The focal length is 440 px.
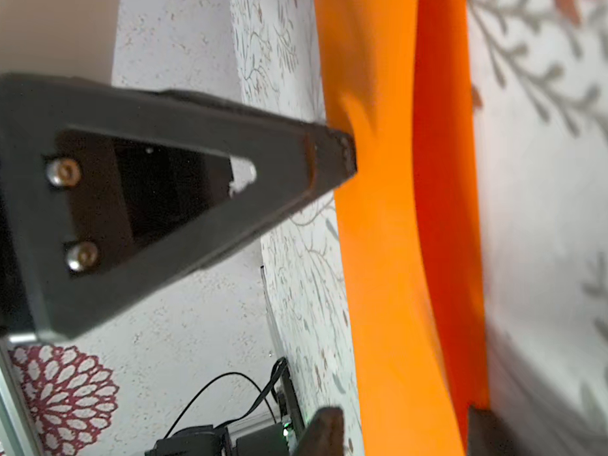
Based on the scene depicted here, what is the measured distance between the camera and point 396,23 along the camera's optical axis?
9.6cm

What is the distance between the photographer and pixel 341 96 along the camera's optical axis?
0.150 meters

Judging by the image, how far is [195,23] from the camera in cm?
61.8

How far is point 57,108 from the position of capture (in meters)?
0.125

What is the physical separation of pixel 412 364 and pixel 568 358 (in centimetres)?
6.3

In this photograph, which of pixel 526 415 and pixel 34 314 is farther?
pixel 34 314

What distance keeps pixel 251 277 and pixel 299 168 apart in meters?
0.672

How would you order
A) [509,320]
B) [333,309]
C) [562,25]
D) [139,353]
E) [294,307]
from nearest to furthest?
1. [562,25]
2. [509,320]
3. [333,309]
4. [294,307]
5. [139,353]

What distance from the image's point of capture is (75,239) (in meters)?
0.131

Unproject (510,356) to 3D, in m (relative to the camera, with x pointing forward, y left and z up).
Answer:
(0.080, -0.040, -0.023)

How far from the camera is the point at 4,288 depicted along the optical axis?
138 mm

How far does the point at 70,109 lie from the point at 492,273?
11.0 cm

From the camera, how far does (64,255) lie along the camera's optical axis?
0.428 ft

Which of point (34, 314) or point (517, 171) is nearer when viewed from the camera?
point (517, 171)

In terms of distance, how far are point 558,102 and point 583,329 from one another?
32mm

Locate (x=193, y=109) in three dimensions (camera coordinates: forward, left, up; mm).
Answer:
(123, 27, 30)

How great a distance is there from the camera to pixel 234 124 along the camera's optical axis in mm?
121

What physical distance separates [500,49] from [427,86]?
0.076 ft

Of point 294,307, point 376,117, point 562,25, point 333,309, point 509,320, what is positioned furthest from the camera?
point 294,307

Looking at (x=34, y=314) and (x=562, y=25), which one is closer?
(x=562, y=25)

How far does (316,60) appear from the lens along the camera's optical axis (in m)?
0.187

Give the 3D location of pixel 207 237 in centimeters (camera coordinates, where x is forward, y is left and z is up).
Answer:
(12.7, 2.4, -0.2)
